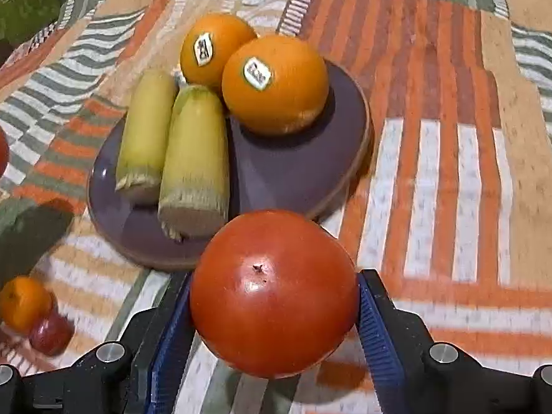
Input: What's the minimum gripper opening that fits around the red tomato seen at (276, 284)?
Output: About 46 millimetres, judging by the image.
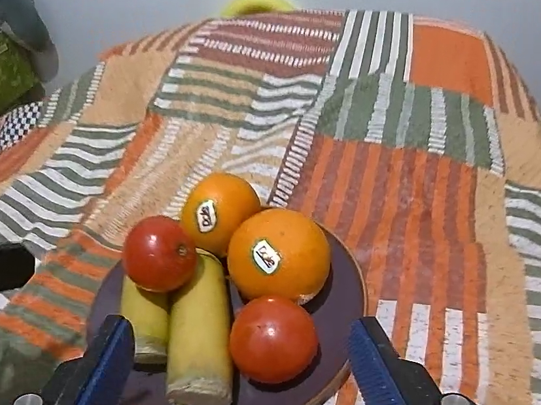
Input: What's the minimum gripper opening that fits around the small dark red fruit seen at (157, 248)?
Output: About 46 millimetres, judging by the image.
